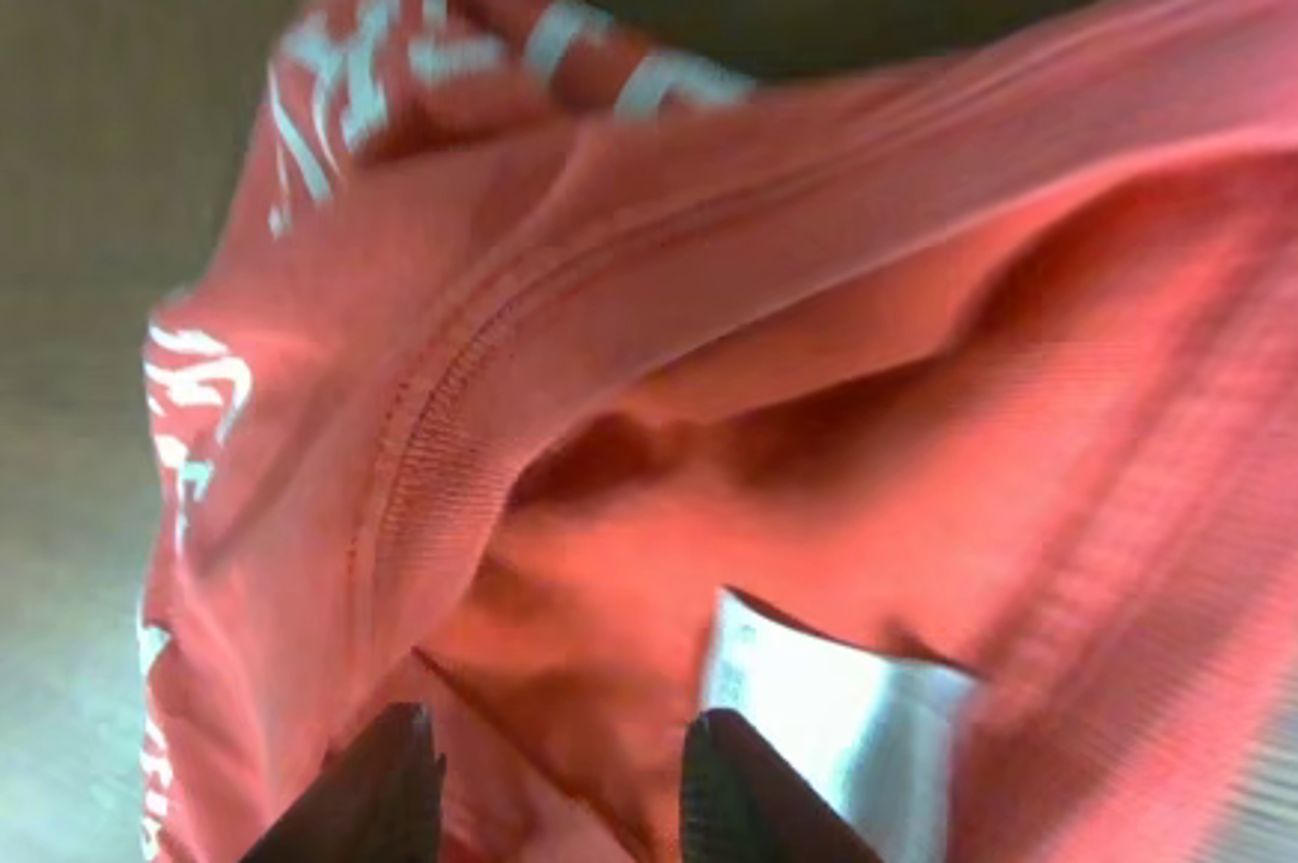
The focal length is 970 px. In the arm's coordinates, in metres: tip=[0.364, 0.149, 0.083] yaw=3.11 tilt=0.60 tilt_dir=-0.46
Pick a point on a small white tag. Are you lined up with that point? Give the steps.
Small white tag: at (852, 709)
Going straight down, the gripper lands at: (750, 584)
Gap right in the picture ≈ 0.015 m
Gap up in the picture ≈ -0.016 m
Picture right, in the arm's axes = (cos(yaw), sin(yaw)) = (cos(3.11), sin(3.11)) = (-1.000, 0.032)
Picture up, in the arm's axes = (-sin(yaw), cos(yaw)) = (-0.032, -1.000)
Move = gap right · picture right + gap up · picture up = 0.015 · (-1.000, 0.032) + (-0.016) · (-0.032, -1.000) = (-0.014, 0.016) m
Target = tip + move = (0.364, 0.149) + (-0.014, 0.016) = (0.350, 0.165) m
Distance to move = √((-0.014)² + 0.016²) = 0.021 m
Lined up (within 0.02 m)? 0.021 ≥ 0.02, so no
